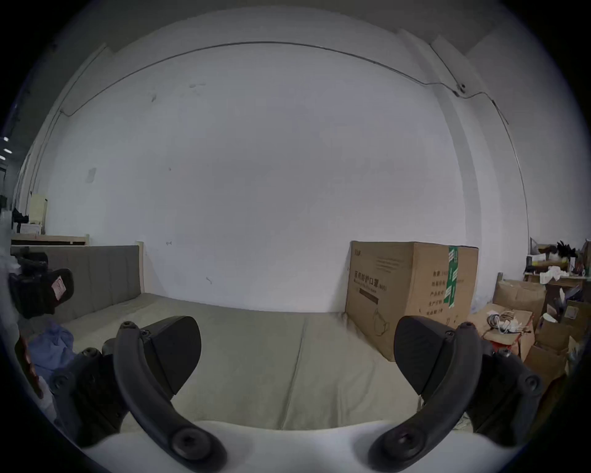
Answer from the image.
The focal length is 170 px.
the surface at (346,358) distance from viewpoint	57.5 centimeters
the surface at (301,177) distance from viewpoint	112.0 centimeters
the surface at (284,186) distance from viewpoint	110.8 centimeters
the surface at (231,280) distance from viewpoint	105.6 centimeters
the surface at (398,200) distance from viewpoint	118.6 centimeters
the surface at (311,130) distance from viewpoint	113.6 centimeters
